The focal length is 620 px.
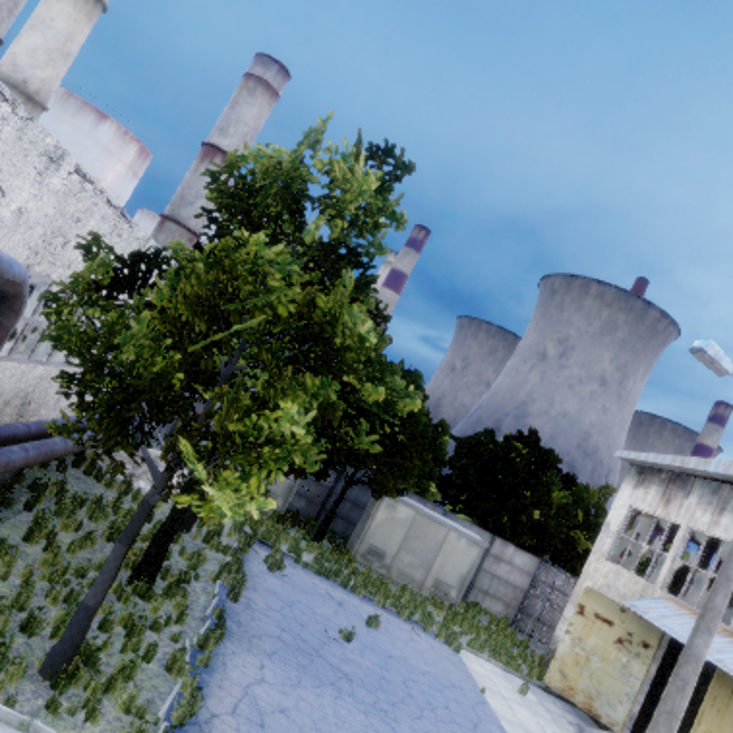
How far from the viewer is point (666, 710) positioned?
12.2m

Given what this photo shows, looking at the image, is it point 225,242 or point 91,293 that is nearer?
point 91,293

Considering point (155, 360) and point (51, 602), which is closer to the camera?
point (155, 360)

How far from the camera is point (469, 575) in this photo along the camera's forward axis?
29294mm

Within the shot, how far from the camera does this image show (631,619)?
23151 millimetres

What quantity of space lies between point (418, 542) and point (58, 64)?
95.6 feet

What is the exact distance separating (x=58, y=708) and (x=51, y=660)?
0.90 m

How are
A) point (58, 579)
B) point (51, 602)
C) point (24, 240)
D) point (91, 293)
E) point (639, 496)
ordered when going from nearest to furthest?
point (91, 293) < point (51, 602) < point (58, 579) < point (24, 240) < point (639, 496)

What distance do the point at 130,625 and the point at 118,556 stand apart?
272 centimetres

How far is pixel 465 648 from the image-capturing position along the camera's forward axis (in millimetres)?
24154

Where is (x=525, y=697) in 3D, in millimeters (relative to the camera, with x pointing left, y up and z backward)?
(-5417, -11342, -22322)

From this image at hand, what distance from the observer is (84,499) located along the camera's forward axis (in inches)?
668

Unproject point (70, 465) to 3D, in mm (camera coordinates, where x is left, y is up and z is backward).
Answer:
(9800, -3198, -20307)

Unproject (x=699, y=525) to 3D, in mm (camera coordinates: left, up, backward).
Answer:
(-12146, -5733, -23549)

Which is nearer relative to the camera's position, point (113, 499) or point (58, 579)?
point (58, 579)

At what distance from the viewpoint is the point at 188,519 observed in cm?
1978

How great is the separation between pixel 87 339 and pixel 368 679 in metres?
11.8

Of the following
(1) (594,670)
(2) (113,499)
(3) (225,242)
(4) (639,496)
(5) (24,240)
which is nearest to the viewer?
(3) (225,242)

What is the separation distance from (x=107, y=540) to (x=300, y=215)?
33.5ft

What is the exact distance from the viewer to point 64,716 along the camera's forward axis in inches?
356

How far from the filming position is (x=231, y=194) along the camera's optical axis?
9410mm

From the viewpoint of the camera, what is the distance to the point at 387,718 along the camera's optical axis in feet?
48.4

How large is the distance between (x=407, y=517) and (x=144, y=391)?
70.6ft
